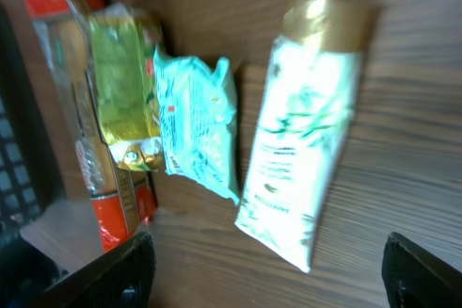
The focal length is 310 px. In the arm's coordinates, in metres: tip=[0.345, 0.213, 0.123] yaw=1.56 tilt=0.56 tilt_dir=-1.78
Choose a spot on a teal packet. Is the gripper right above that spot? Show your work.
Teal packet: at (196, 89)
Spot straight below the gripper: (374, 134)
Offset right in the picture ~ -0.133 m
Offset up in the picture ~ 0.022 m
Picture right, in the arm's axes = (cos(yaw), sin(yaw)) = (cos(1.56), sin(1.56)) = (0.011, 1.000)
Picture up, in the arm's axes = (-sin(yaw), cos(yaw)) = (-1.000, 0.011)
Move = offset right * picture right + offset up * picture up = -0.133 * (0.011, 1.000) + 0.022 * (-1.000, 0.011) = (-0.023, -0.133) m
Target = tip + move = (0.345, 0.213) + (-0.023, -0.133) = (0.322, 0.080) m
Length of the move = sqrt((-0.023)**2 + (-0.133)**2) = 0.135 m
Lined up (within 0.02 m)? 0.135 >= 0.02, so no
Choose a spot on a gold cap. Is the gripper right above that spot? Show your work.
Gold cap: at (327, 20)
Spot straight below the gripper: (374, 134)
Offset right in the picture ~ -0.022 m
Offset up in the picture ~ 0.071 m
Picture right, in the arm's axes = (cos(yaw), sin(yaw)) = (cos(1.56), sin(1.56)) = (0.011, 1.000)
Picture up, in the arm's axes = (-sin(yaw), cos(yaw)) = (-1.000, 0.011)
Move = offset right * picture right + offset up * picture up = -0.022 * (0.011, 1.000) + 0.071 * (-1.000, 0.011) = (-0.071, -0.021) m
Target = tip + move = (0.345, 0.213) + (-0.071, -0.021) = (0.274, 0.192) m
Length of the move = sqrt((-0.071)**2 + (-0.021)**2) = 0.074 m
Lined up (within 0.02 m)? 0.074 >= 0.02, so no
